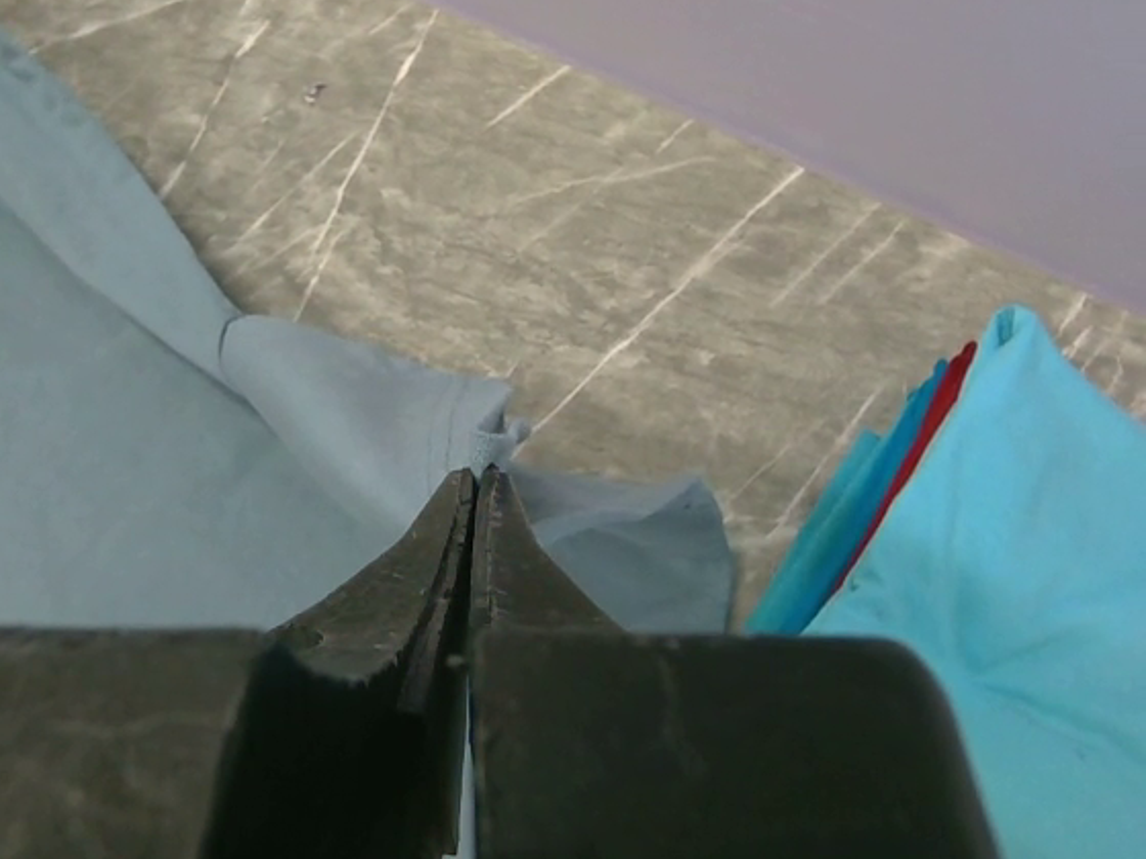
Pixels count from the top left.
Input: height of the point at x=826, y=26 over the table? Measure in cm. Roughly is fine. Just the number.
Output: 9
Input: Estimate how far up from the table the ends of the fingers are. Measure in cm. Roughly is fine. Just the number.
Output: 24
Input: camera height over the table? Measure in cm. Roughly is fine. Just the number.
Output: 39
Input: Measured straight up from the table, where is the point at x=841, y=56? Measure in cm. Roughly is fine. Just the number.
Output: 7
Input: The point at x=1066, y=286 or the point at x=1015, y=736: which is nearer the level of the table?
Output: point at x=1066, y=286
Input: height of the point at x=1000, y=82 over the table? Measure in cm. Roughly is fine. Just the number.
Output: 10
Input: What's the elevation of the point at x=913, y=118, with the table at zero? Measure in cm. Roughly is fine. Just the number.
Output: 6
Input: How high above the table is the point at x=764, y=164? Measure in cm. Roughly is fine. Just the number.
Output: 0
